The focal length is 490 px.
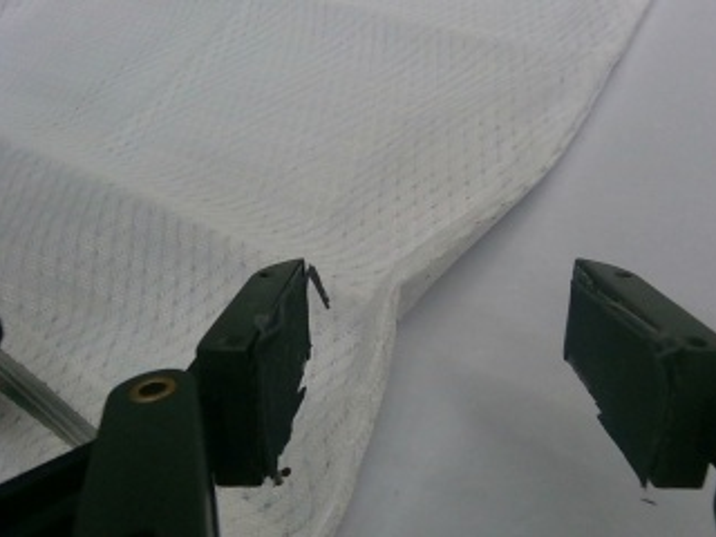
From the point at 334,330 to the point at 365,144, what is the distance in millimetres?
83

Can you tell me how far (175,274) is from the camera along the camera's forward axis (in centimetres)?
17.8

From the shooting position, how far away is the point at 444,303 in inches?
6.15

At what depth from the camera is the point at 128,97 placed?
0.239m

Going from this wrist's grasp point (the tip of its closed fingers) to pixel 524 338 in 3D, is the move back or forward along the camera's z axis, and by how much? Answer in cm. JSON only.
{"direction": "forward", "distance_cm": 3.4}

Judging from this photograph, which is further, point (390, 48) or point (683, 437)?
point (390, 48)

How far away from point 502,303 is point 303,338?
7.9 cm

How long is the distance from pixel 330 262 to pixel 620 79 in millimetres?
148

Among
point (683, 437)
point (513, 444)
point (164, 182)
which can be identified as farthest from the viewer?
point (164, 182)

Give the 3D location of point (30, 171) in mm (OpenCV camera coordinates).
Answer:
(-141, -42, 220)

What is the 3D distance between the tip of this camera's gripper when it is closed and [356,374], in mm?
45

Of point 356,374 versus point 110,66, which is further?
point 110,66

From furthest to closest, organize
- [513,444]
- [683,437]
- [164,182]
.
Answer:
[164,182] > [513,444] > [683,437]

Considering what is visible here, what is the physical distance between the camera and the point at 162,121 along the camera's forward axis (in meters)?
0.226

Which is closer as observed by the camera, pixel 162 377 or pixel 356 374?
pixel 162 377

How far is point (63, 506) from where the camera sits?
0.067m

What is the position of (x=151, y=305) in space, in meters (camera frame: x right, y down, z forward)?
(-0.071, 0.013, 0.174)

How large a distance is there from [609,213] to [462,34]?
119 mm

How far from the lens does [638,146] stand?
178mm

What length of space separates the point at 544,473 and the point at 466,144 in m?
0.123

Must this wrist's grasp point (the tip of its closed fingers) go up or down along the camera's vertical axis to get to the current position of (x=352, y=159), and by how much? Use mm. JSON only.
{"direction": "up", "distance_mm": 52}

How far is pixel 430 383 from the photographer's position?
143 millimetres

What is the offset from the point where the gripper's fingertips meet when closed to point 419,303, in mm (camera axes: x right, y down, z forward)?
(2, 3, 46)

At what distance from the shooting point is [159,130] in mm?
222

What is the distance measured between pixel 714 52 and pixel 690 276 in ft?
0.394

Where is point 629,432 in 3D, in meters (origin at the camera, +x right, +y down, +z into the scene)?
(0.044, 0.027, 0.075)

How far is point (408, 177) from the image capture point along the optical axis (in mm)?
186
